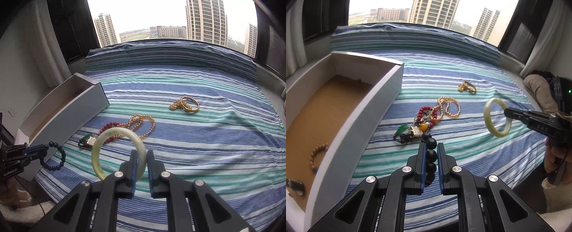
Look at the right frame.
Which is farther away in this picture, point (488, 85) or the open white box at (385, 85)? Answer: Point (488, 85)
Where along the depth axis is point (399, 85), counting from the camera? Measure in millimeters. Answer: 327 mm
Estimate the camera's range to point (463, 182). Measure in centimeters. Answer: 6.0 cm
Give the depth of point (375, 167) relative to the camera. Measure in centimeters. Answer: 21.5 cm
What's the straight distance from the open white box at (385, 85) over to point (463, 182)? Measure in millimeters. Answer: 237 mm
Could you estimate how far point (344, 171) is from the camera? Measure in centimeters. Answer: 15.4 cm
